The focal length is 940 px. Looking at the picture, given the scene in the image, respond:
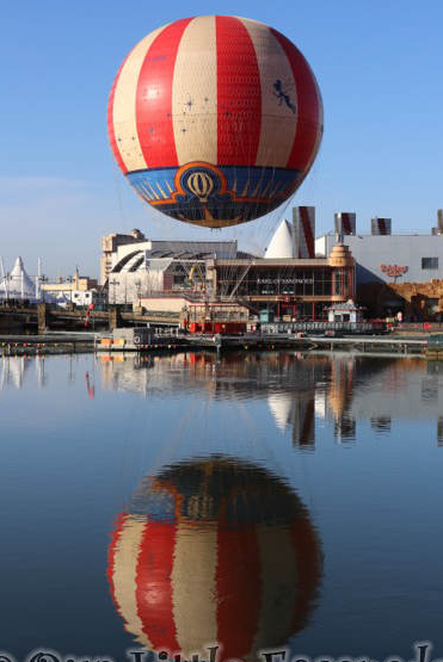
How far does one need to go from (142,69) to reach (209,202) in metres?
12.0

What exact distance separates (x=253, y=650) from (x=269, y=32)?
218ft

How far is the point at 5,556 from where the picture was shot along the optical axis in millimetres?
21660

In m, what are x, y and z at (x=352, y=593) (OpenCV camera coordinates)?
(2.69, 5.38, 19.24)

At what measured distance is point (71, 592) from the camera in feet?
63.7

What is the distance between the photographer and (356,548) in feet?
73.1

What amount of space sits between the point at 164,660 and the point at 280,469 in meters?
15.7

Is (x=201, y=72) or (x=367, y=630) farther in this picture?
(x=201, y=72)

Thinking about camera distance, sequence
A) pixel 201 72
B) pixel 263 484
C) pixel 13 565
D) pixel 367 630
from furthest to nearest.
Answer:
pixel 201 72, pixel 263 484, pixel 13 565, pixel 367 630

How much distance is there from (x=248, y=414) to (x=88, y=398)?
1134 centimetres

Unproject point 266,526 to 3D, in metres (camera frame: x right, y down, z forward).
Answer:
(1.20, 5.16, 24.74)

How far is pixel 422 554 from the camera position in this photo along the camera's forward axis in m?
21.8

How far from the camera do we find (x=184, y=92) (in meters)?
73.4

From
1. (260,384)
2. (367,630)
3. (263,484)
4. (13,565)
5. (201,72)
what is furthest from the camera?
(201,72)

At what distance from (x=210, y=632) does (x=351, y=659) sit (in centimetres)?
284

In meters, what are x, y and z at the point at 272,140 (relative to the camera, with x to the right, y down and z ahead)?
(4.18, -15.57, 76.29)

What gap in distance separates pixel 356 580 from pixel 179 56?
60.4 meters

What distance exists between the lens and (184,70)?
241 feet

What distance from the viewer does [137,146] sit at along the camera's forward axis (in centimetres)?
7803

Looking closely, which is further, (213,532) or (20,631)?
(213,532)

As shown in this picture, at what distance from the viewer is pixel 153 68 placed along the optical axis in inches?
2957

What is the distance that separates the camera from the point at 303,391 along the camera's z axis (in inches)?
2194

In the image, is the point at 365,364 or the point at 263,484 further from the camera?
the point at 365,364
